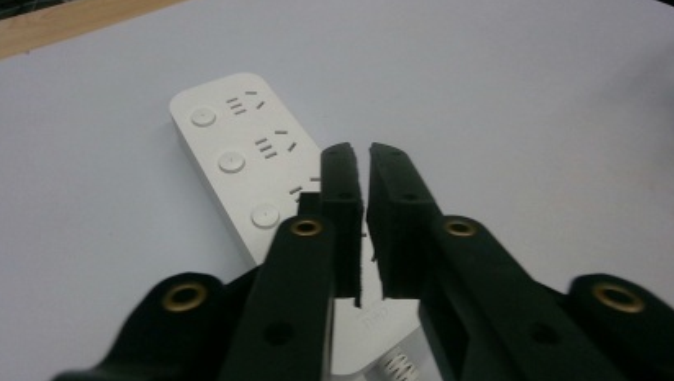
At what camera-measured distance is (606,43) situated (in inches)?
14.87

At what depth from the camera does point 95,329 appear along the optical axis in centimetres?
18.0

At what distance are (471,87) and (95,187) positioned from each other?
1.004 ft

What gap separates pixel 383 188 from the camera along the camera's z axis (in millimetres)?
88

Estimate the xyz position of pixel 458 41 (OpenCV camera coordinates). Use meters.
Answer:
(0.124, -0.151, 0.359)

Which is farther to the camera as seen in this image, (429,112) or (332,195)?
(429,112)

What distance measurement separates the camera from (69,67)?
0.299 meters

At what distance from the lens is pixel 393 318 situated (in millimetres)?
165

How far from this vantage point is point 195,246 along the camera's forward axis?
211 millimetres

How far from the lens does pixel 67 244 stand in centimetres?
20.6

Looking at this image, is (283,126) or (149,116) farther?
(149,116)

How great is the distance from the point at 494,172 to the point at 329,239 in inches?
8.82

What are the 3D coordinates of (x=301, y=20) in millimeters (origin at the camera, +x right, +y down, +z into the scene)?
(-36, -175, 363)

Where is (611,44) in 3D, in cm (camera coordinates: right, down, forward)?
(29.1, -15.5, 37.5)

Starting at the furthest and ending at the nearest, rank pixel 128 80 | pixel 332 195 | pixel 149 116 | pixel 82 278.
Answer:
pixel 128 80
pixel 149 116
pixel 82 278
pixel 332 195

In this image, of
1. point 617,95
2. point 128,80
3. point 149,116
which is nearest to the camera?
point 149,116

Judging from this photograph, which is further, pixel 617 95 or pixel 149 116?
pixel 617 95

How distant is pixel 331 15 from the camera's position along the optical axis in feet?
1.222

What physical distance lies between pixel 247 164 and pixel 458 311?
0.169 meters

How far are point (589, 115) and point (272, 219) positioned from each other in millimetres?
291

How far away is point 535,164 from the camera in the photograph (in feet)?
0.882

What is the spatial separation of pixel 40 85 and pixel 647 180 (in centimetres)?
48.1

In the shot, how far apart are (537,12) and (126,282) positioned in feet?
1.579
